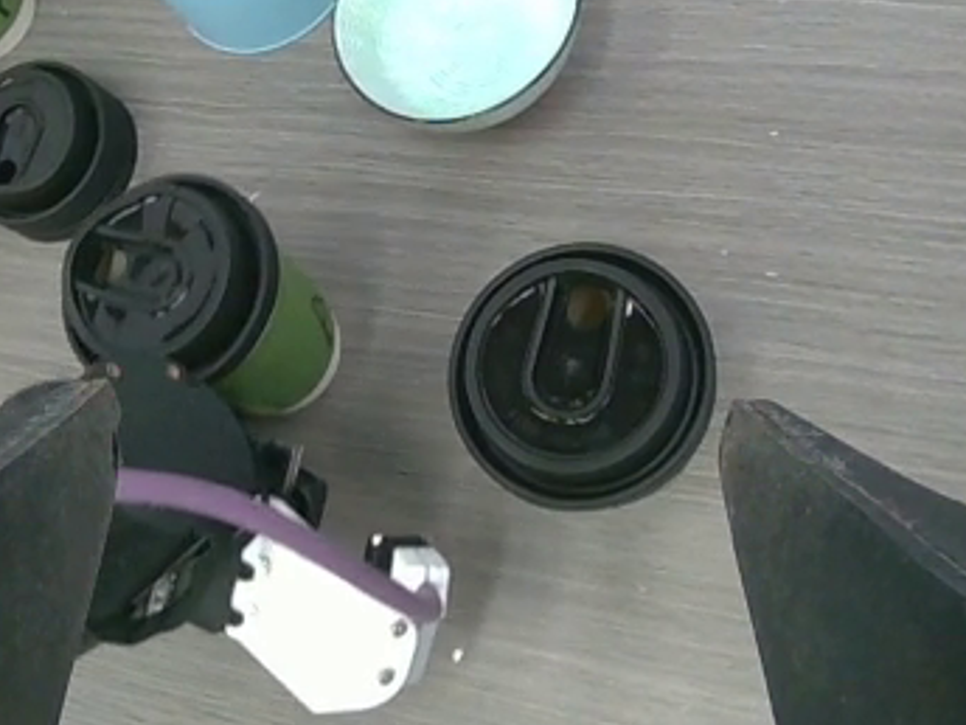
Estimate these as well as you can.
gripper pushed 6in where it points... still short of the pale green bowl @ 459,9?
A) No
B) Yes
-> B
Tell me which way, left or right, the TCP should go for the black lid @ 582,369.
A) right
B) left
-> A
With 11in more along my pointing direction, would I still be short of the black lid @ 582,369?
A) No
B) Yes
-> A
